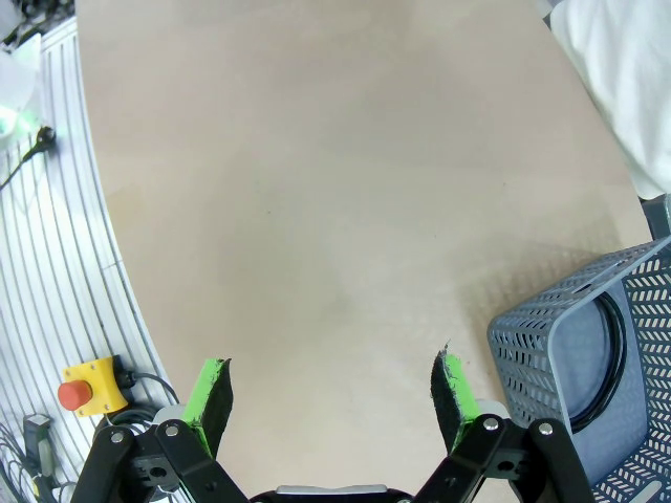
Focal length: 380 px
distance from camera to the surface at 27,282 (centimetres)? 46.7 centimetres
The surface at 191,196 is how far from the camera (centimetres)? 35.1 centimetres
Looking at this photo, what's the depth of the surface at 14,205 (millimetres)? 474 millimetres
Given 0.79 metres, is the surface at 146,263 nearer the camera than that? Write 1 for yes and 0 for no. 1
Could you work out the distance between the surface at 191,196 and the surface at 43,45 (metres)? 0.583 metres
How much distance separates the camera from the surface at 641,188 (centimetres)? 38.8 centimetres
